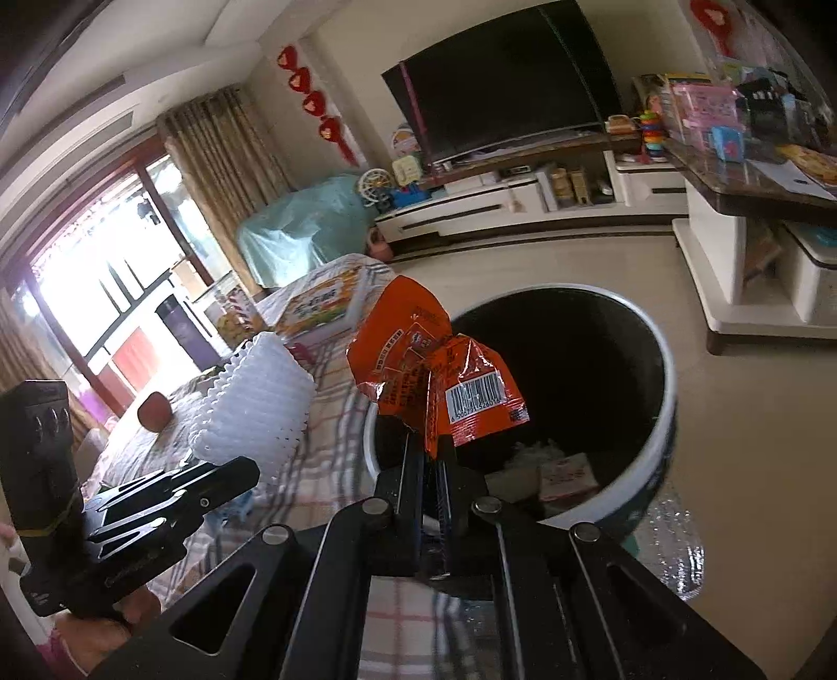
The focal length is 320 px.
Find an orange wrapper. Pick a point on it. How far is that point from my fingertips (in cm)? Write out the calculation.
Where the fingertips would meet: at (427, 447), depth ~ 12.9 cm
Orange wrapper: at (428, 376), depth ~ 12.9 cm
Ahead = object depth - fingertip depth = 12.9 - 12.9 = 0.0 cm
Right of the fingertips ~ 0.0 cm
Down from the fingertips ~ -3.0 cm
Total distance = sqrt(ahead**2 + right**2 + down**2) = sqrt(0.0**2 + 0.0**2 + (-3.0)**2) = 3.0 cm
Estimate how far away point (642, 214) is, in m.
1.126
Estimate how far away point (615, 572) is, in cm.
5.3
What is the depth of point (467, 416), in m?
0.117
